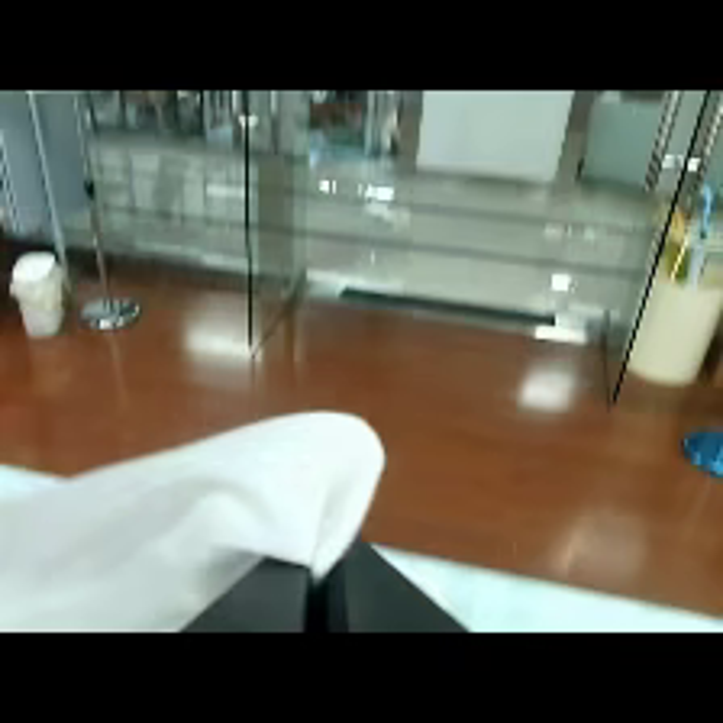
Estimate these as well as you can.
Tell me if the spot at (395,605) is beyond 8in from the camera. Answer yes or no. No
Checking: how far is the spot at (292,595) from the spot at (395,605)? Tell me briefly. The distance from the spot at (292,595) to the spot at (395,605) is 2.0cm.
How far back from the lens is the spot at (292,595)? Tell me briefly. The depth of the spot at (292,595) is 14.6cm.
